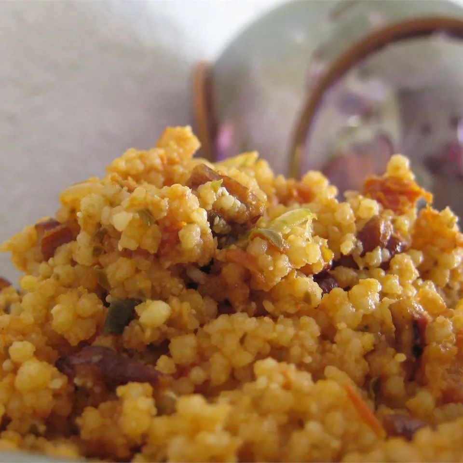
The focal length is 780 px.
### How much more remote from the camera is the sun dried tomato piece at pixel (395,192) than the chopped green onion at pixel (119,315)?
25 mm.

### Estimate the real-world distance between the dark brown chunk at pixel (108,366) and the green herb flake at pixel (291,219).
34 mm.

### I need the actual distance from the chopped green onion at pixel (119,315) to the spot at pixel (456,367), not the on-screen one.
46 mm.

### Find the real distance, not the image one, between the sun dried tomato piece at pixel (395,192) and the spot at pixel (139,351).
52 mm.

